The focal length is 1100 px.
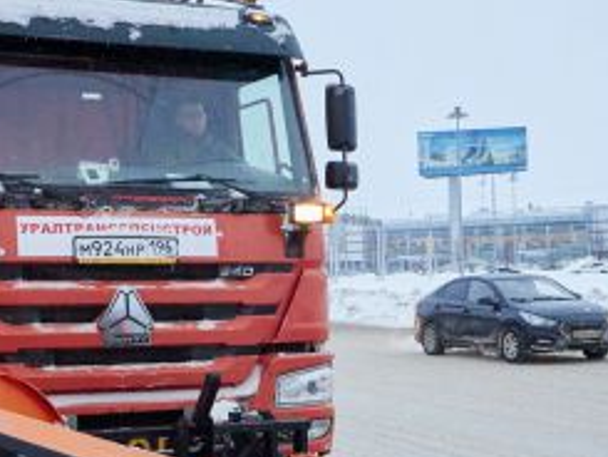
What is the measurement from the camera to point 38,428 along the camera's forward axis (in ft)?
10.8

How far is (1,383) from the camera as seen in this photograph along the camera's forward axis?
3824 mm

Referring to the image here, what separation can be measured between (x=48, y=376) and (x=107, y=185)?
36.5 inches

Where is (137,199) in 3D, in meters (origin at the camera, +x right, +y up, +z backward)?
(-0.76, 0.13, -4.98)

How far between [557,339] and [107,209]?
13.0 m

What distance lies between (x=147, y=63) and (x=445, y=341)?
14525mm

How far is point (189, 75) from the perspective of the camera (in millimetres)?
5527

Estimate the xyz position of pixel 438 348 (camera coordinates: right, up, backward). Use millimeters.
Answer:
(2394, -2158, -19589)

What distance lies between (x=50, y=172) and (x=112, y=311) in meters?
0.72

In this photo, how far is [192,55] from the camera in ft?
18.2

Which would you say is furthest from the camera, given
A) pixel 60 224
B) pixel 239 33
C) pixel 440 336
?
pixel 440 336

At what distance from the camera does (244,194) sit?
17.4ft

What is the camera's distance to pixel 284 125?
5737 millimetres

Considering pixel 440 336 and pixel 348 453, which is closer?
pixel 348 453

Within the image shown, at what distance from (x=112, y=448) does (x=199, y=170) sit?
92.8 inches

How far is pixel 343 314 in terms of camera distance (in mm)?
35589

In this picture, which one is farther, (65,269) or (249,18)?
(249,18)

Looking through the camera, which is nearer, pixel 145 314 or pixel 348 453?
pixel 145 314

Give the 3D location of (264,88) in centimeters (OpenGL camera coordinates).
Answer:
(-21, 72, -573)

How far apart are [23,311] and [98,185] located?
69 cm

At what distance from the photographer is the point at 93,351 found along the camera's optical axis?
481 centimetres

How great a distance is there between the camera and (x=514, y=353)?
1741 centimetres

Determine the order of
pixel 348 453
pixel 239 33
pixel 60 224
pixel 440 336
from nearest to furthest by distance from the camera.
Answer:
pixel 60 224 < pixel 239 33 < pixel 348 453 < pixel 440 336
